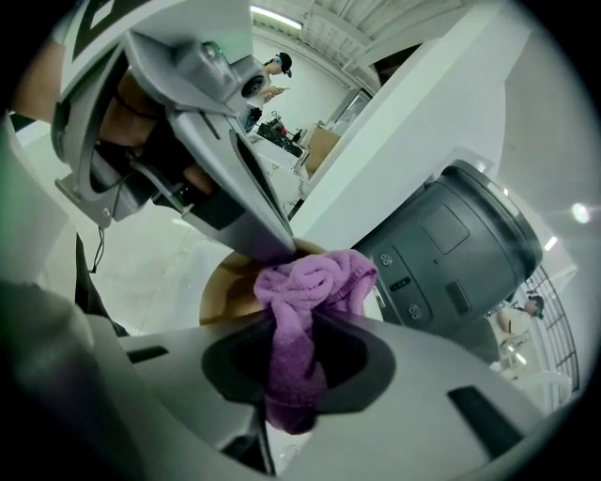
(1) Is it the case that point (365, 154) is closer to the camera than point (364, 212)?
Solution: yes
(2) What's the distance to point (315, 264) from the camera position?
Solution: 10.2 centimetres
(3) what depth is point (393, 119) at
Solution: 29.9 centimetres
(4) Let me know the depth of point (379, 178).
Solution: 39.1 centimetres
